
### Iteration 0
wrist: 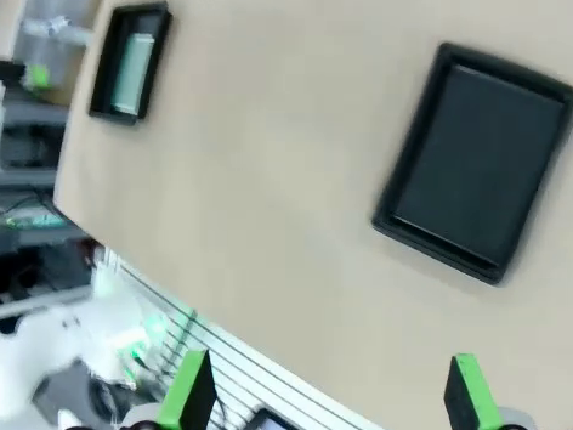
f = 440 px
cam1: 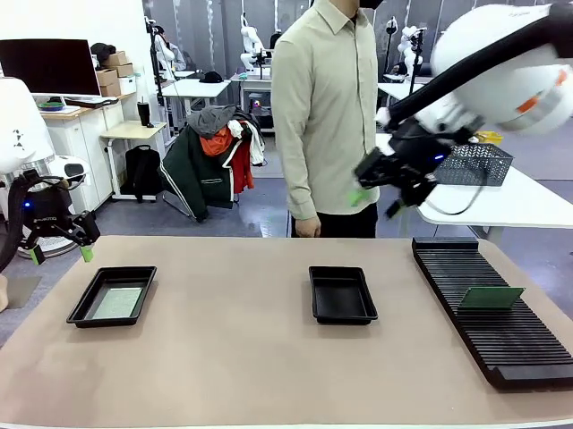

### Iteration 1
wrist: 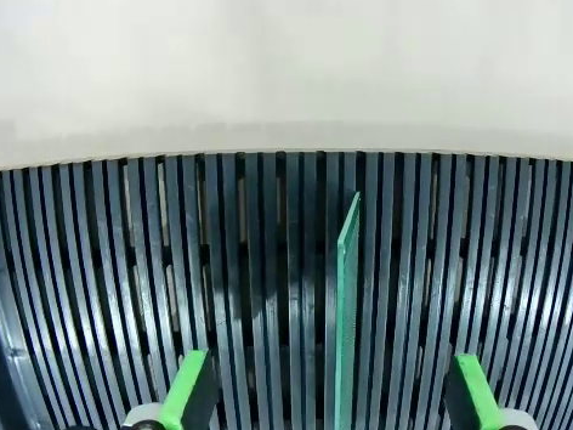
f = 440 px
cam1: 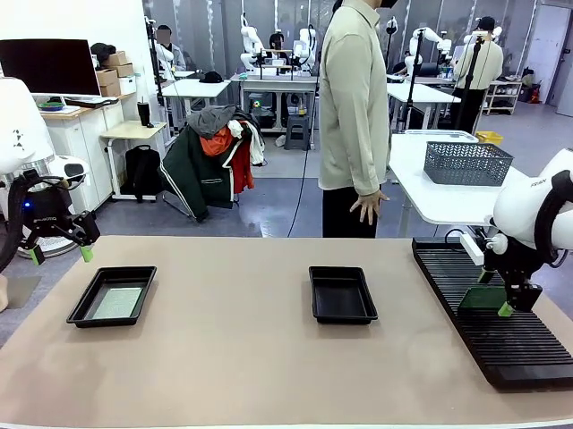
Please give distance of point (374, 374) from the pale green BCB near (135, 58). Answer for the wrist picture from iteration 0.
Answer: 22.2 in
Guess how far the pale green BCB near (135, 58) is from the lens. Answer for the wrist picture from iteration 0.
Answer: 24.6 in
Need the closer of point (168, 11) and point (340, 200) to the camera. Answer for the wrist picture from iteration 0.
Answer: Point (340, 200)
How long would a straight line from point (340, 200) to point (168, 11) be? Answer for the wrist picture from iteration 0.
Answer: 14.5 in
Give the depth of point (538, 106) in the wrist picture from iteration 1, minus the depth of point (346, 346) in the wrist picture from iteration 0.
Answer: -10.6 in
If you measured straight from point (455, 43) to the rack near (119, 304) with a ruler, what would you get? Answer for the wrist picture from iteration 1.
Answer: 7.6 in
